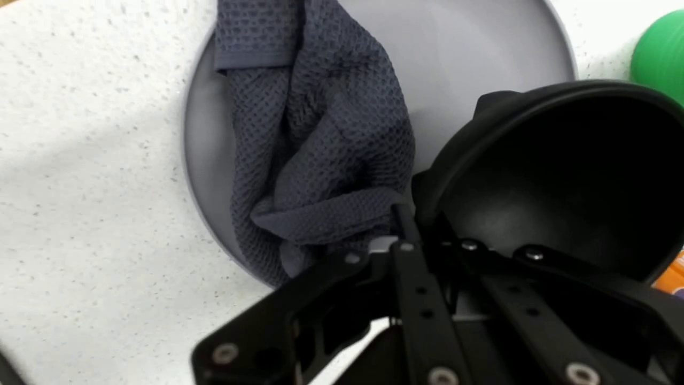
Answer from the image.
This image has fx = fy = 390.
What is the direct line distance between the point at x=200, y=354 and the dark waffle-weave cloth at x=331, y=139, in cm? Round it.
15 cm.

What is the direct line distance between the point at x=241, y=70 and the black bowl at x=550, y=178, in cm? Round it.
17 cm.

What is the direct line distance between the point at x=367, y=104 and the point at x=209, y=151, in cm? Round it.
11 cm.

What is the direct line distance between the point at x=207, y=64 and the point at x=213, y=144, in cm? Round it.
5 cm.

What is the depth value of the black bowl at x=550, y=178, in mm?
190 mm.

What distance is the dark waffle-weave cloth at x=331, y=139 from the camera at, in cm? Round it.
21 cm.

